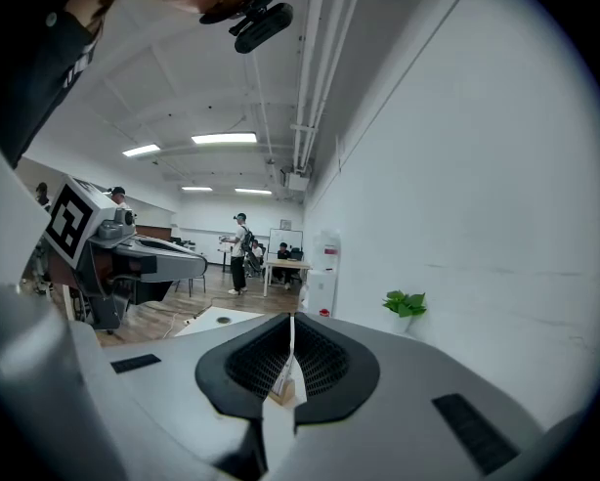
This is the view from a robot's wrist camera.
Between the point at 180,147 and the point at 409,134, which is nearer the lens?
The point at 409,134
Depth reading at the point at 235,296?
Around 2.55 m
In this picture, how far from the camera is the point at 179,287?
Around 2.44 m
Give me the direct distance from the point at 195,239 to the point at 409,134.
Around 5.95 m
